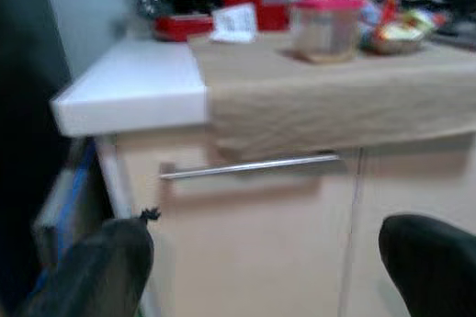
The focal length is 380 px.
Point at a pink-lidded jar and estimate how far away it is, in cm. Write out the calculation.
Location: (324, 28)
Edge pixels: (291, 30), (357, 30)
Size in the image = 357 − 291 = 66 px
Physical size ≈ 7.9 cm
Distance = focal length × physical size ÷ size in the image = 380 × 7.9 ÷ 66 = 45.5 cm
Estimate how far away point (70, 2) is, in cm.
84.0
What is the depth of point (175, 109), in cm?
38.8
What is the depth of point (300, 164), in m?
0.43
